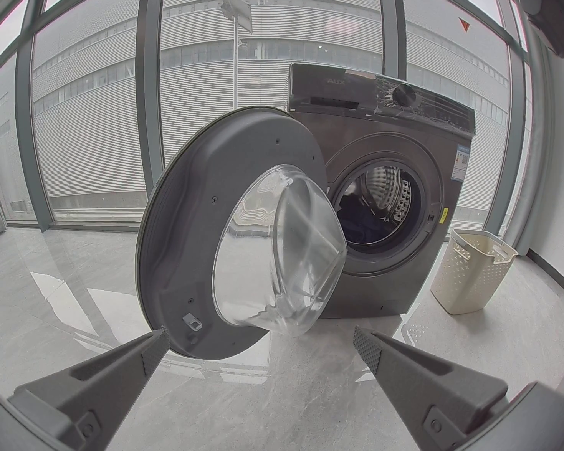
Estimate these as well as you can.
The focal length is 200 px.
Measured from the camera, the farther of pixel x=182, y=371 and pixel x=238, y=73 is pixel x=238, y=73.
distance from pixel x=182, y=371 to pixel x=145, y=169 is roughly 44 inches
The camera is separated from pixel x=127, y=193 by 47 inches.
